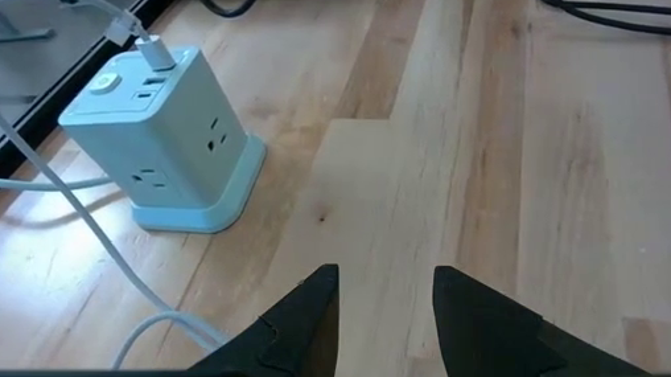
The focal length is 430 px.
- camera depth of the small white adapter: 0.214m
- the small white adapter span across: 0.082m
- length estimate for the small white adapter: 0.119m
